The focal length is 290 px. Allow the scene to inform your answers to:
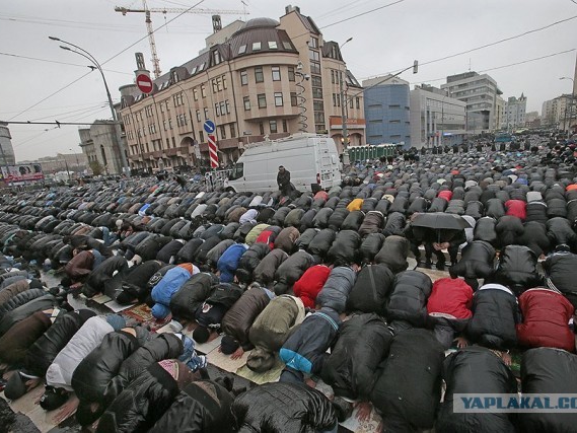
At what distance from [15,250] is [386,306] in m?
13.2

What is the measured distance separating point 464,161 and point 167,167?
140ft

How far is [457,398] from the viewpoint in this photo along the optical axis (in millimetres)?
2398

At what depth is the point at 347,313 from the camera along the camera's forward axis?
4615mm

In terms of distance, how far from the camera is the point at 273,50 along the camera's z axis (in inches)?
1302

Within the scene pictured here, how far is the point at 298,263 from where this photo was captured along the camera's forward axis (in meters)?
5.70

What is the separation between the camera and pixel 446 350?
3.79 metres

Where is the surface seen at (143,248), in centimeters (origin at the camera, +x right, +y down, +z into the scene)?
(-394, 89, 822)

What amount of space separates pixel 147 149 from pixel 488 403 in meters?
60.1

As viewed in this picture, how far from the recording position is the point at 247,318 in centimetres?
436

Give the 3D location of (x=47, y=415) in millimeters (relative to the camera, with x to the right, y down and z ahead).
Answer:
(-3152, 2604, 4001)

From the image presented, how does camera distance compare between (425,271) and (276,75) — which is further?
(276,75)

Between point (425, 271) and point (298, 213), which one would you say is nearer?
point (425, 271)

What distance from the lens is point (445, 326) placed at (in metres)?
3.73

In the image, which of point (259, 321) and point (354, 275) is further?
point (354, 275)

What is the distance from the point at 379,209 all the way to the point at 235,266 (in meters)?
4.36

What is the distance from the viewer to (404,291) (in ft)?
13.3

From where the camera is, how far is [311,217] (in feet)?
28.5

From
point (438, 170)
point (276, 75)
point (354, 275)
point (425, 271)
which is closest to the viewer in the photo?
point (354, 275)

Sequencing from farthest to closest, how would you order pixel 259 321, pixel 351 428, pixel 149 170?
pixel 149 170 → pixel 259 321 → pixel 351 428

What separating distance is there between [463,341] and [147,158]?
59.6 meters

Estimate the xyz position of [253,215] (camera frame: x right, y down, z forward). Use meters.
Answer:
(-1.19, -0.03, 10.09)

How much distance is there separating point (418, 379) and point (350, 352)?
70 cm
